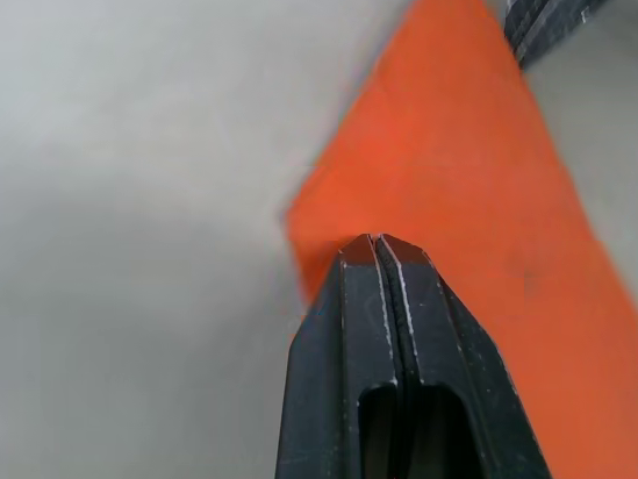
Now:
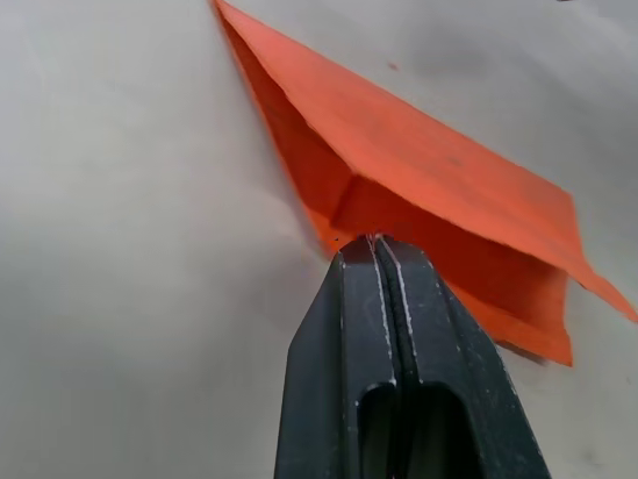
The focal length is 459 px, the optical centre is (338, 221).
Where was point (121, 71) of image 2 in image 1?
[77, 27]
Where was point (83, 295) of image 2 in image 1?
[68, 269]
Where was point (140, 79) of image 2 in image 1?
[97, 32]
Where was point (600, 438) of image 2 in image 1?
out of view
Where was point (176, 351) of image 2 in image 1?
[167, 312]
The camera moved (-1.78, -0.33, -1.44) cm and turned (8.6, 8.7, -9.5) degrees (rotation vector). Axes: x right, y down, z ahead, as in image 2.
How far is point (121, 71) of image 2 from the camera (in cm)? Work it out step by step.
Same point in image 1: (77, 27)
Lens distortion: small
With the camera's turn undone = (77, 27) rotated by (-8.6, -8.7, 9.5) degrees = (28, 43)
Parallax in x = 28 - 121 = -93 px
Pixels from centre = 28 - 338 = -310 px
Depth = (focal length · move right - pixels from centre · move ahead) / parallax = (459 · (-1.78) - (-310) · (-1.44)) / (-93) = (-817.02 - 446.4) / (-93) = -1263.42 / (-93) = 13.6 cm
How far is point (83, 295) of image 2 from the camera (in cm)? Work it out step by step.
Same point in image 1: (68, 269)
Lens distortion: small
With the camera's turn undone = (68, 269) rotated by (-8.6, -8.7, 9.5) degrees = (-54, 291)
Parallax in x = -54 - 83 = -137 px
Pixels from centre = -54 - 338 = -392 px
Depth = (focal length · move right - pixels from centre · move ahead) / parallax = (459 · (-1.78) - (-392) · (-1.44)) / (-137) = (-817.02 - 564.48) / (-137) = -1381.5 / (-137) = 10.1 cm
